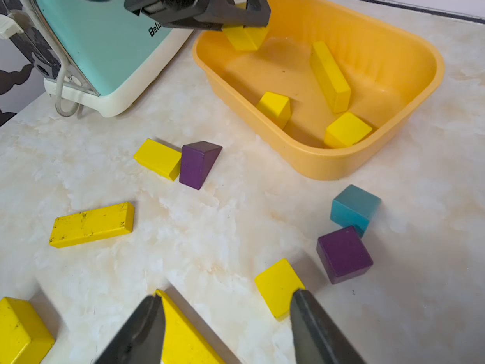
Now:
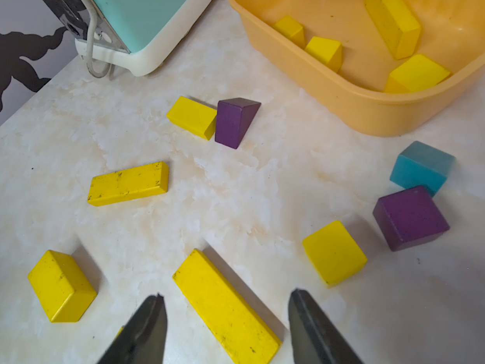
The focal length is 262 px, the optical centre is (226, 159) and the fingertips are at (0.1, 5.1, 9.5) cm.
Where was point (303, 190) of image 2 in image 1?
[258, 229]
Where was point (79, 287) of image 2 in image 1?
[36, 335]
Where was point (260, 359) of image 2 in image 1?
out of view
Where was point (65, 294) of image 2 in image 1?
[20, 344]
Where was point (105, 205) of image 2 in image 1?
[68, 247]
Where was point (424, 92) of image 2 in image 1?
[351, 148]
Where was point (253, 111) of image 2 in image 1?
[215, 154]
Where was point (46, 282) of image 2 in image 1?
out of view
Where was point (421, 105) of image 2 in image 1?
[351, 157]
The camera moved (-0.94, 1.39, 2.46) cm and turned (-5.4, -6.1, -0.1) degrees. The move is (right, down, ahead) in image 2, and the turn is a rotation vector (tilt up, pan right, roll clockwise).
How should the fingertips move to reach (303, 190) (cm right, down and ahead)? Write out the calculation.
Match in image 1: (258, 229)
Lens distortion: small
Without the rotation = (258, 229) rotated by (5.4, 6.1, 0.1) degrees = (286, 204)
Parallax in x = 286 - 303 = -17 px
Pixels from centre = 286 - 226 = 60 px
Depth = (focal length * move right - pixels from centre * move ahead) / parallax = (262 * (-0.94) - 60 * 2.46) / (-17) = (-246.28 - 147.6) / (-17) = -393.88 / (-17) = 23.2 cm
Right of the camera = (x - centre x) * depth / focal length = (303 - 226) * 23.2 / 262 = 6.8 cm
Down from the camera = (y - centre y) * depth / focal length = (190 - 159) * 23.2 / 262 = 2.7 cm
Offset = (right, down, depth) - fingertips = (6.8, 2.7, 23.2) - (0.1, 5.1, 9.5) = (6.7, -2.4, 13.7) cm
Between the fingers? no
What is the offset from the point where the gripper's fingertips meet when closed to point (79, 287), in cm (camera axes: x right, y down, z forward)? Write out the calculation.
Match in image 1: (36, 335)
Lens distortion: small
Without the rotation = (36, 335) rotated by (5.4, 6.1, 0.1) degrees = (84, 291)
Parallax in x = 84 - 79 = 5 px, too small to triangulate
Depth: about 23.4 cm
Right of the camera: about -13.2 cm
Down from the camera: about 10.7 cm
Offset = (right, down, depth) - fingertips = (-13.2, 10.7, 23.4) - (0.1, 5.1, 9.5) = (-13.3, 5.6, 13.9) cm
Between the fingers? no
